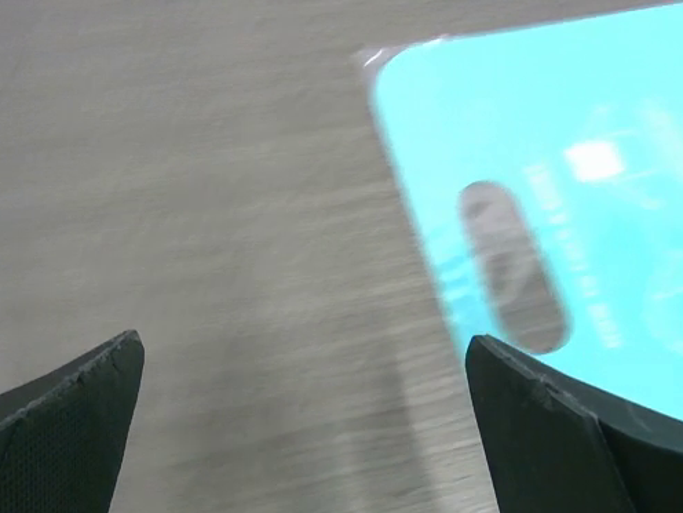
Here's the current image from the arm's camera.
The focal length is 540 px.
more distant: the spot at pixel (584, 213) or the spot at pixel (327, 484) = The spot at pixel (584, 213).
the spot at pixel (530, 475) range from camera = 10.9 centimetres.
the spot at pixel (373, 433) distance from viewpoint = 21.1 centimetres.
depth at the spot at pixel (287, 502) = 19.8 centimetres.
farther target (the spot at pixel (207, 246), the spot at pixel (81, 502)) = The spot at pixel (207, 246).
direct distance the spot at pixel (207, 246)–the spot at pixel (584, 213) = 17.4 centimetres.
